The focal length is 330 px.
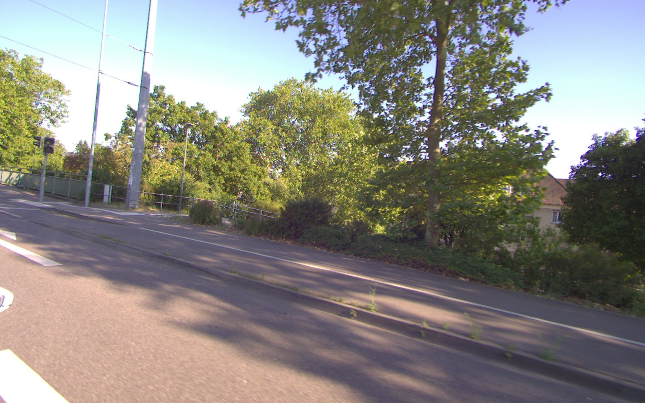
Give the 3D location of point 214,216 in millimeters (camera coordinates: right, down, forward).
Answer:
(-4241, 203, 12824)

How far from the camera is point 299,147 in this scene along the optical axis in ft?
130

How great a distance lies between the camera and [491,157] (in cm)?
734

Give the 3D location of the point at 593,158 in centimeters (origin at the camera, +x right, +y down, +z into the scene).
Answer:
(2173, -404, 2675)

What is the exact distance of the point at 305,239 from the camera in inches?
407

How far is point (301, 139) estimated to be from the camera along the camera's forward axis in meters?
37.9

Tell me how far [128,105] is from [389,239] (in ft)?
85.3

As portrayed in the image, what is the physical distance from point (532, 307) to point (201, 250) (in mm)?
7063

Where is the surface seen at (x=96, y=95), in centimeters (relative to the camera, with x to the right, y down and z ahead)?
(-1121, -543, 1631)

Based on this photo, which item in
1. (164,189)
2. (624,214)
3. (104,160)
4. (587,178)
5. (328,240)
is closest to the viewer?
(328,240)

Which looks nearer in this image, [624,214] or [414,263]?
[414,263]

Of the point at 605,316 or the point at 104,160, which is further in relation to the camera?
the point at 104,160

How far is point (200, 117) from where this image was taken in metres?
27.0

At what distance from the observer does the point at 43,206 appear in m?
15.2

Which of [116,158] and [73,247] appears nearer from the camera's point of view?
[73,247]

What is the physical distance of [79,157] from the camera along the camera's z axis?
19.7 metres

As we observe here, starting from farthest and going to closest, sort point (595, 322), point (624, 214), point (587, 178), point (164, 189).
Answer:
point (587, 178), point (624, 214), point (164, 189), point (595, 322)

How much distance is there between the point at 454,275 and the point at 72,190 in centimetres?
1984

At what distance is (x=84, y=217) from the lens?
40.1 ft

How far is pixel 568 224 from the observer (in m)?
29.0

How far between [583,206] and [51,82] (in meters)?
55.1

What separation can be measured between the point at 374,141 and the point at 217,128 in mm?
20635

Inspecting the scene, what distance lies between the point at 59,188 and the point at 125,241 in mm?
15124
